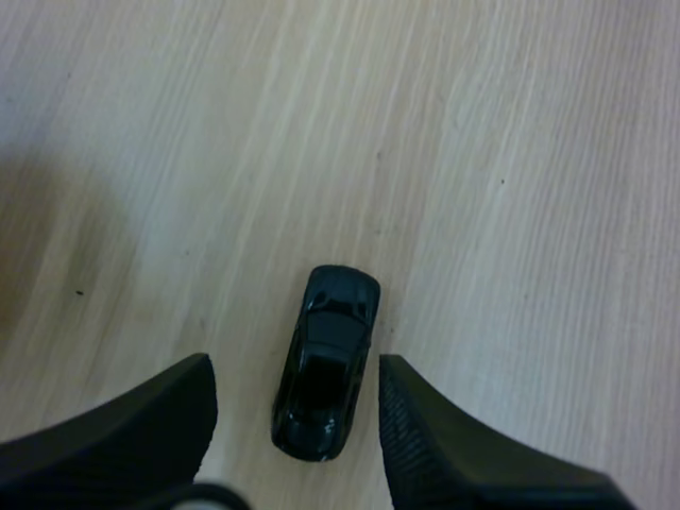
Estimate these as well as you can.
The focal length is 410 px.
The car near column 324, row 361 lies at roughly 5 inches from the camera.
The estimated depth of the desk near column 477, row 158 from the camera is 7 inches.
Relative to the camera, pixel column 267, row 71 sits at a depth of 7 inches.
Pixel column 601, row 273 lies at a distance from the desk near column 477, row 158 of about 3 inches.
The direct distance between the car near column 324, row 361 and pixel column 201, row 185 works out to 3 inches.
Comparing pixel column 657, row 112 with pixel column 394, row 398, the object at greater depth is pixel column 657, row 112.
